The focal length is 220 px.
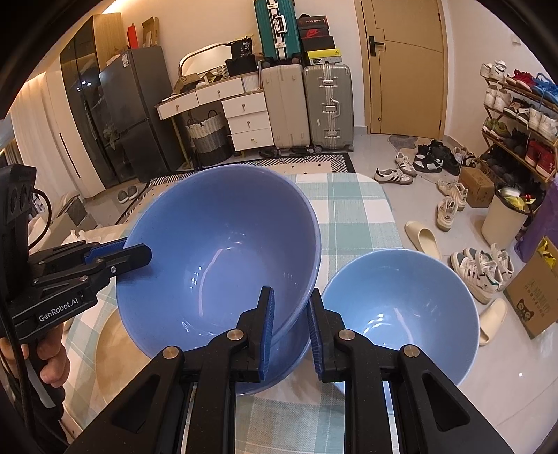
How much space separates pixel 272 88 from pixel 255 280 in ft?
5.790

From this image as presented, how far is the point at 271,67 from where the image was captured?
1.278 m

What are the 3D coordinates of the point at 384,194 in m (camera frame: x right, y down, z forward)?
(0.231, -0.114, 0.472)

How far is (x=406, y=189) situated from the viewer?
4.190ft

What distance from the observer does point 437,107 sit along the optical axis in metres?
1.707

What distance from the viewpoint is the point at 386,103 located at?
183.3 centimetres

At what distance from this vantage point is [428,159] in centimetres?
141.8

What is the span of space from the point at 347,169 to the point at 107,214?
2.551 metres

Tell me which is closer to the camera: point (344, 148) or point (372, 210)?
point (372, 210)

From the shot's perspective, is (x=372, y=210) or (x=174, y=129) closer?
(x=372, y=210)

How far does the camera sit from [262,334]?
8.6 cm

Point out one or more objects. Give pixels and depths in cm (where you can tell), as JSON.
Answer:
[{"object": "bin", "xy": [506, 213]}, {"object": "beige plate", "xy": [112, 349]}, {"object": "smaller light-blue bowl", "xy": [401, 314], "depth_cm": 24.2}, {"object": "cardboard box", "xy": [537, 297]}]

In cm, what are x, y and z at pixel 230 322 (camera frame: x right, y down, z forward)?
(-5.6, 7.7, 18.7)

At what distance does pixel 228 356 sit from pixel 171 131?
253.8 cm

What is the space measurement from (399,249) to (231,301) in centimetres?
20.0

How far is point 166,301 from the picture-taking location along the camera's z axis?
0.576 feet

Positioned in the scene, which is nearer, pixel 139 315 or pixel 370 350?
pixel 370 350

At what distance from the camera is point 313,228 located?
0.142 m
